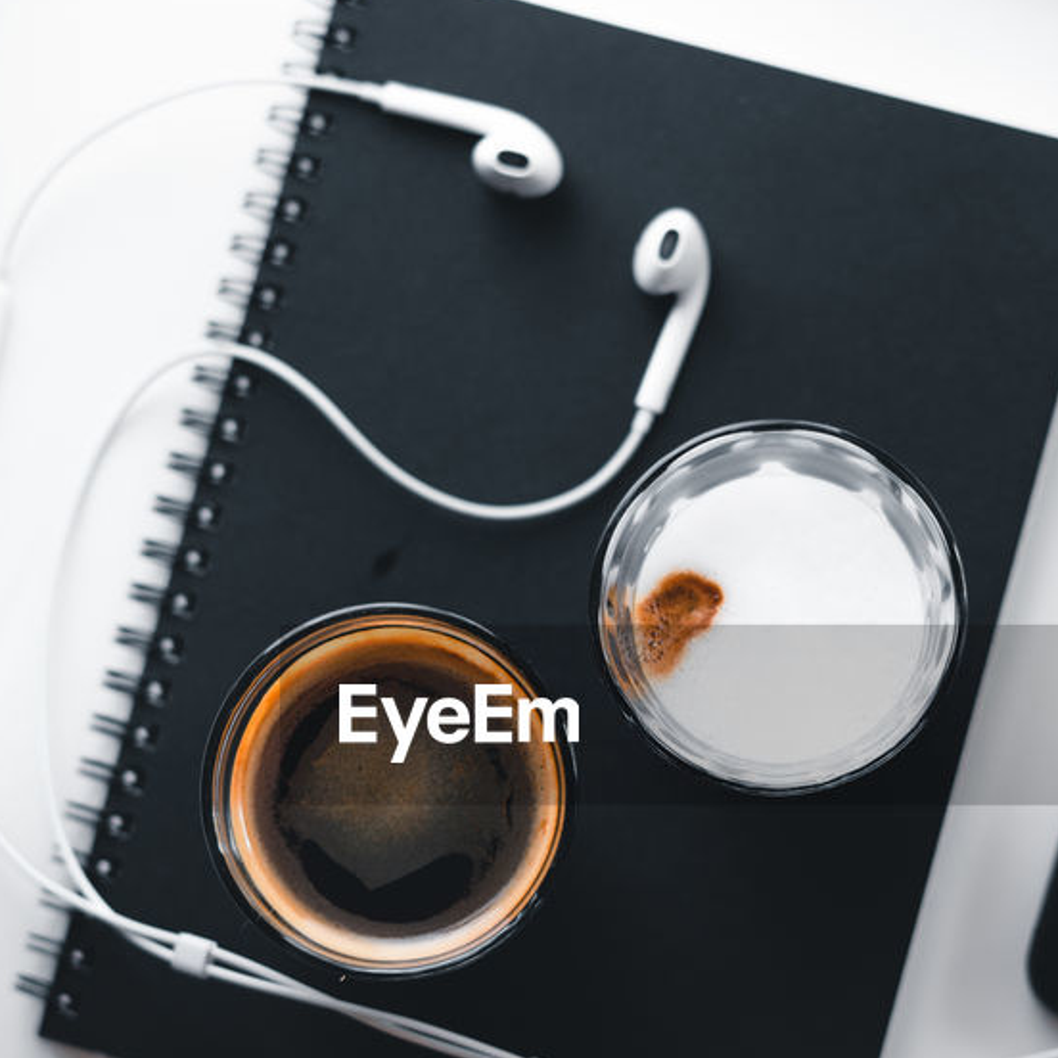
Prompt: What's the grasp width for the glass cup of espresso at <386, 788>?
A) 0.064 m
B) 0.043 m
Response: A

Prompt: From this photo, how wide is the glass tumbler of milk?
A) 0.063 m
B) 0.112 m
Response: A

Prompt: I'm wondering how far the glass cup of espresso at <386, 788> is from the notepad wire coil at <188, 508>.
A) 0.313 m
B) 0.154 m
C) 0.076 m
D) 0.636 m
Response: C

